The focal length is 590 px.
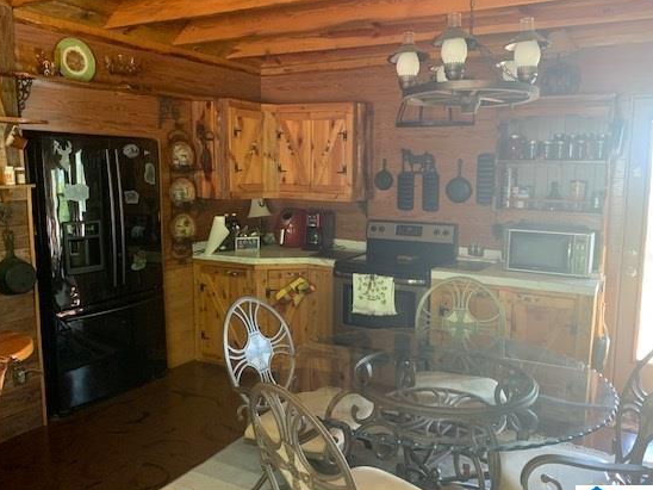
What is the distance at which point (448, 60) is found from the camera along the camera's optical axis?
2.07m

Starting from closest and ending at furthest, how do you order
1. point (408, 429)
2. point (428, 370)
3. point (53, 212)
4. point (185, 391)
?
point (408, 429) < point (428, 370) < point (53, 212) < point (185, 391)

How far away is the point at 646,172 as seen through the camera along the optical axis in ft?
12.5

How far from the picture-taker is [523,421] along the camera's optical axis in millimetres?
2101

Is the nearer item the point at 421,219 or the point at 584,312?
the point at 584,312

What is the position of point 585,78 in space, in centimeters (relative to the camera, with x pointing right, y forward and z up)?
(172, 392, 111)

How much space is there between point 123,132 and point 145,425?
1.91 metres

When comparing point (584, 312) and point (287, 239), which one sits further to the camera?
point (287, 239)

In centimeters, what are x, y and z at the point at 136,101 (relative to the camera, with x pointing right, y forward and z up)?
(-130, 409, 98)

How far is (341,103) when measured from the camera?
4531 mm

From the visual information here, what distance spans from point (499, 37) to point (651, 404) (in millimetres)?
2701

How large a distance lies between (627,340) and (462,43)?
281cm

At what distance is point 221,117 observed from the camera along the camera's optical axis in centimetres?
442

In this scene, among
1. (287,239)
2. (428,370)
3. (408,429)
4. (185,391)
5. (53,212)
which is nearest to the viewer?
(408,429)

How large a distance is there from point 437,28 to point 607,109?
1.17 metres

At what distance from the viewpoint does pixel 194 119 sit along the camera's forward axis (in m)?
4.47

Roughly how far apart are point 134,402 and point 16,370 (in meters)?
0.79

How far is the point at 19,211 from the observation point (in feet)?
11.0

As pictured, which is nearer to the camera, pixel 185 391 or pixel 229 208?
pixel 185 391

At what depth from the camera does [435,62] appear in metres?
4.24

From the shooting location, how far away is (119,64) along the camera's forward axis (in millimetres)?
3931

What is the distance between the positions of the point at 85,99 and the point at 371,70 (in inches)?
83.5

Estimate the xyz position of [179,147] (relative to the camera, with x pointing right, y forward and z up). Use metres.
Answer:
(-1.07, 4.32, 0.71)
